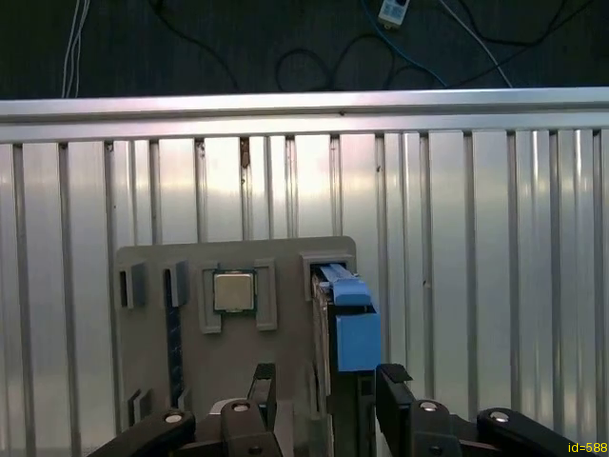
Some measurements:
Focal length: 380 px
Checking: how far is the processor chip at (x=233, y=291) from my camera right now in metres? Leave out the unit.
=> 0.313
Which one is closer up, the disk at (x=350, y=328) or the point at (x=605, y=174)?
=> disk at (x=350, y=328)
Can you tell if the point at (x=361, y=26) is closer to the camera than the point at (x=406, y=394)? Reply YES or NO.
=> NO.
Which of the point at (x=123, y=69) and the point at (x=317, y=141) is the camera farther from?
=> point at (x=123, y=69)
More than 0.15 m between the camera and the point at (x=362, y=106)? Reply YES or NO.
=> YES.
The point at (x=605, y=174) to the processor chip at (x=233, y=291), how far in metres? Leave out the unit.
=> 0.351
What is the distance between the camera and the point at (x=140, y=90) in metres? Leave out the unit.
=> 1.159
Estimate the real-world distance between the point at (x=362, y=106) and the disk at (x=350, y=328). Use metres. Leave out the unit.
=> 0.225
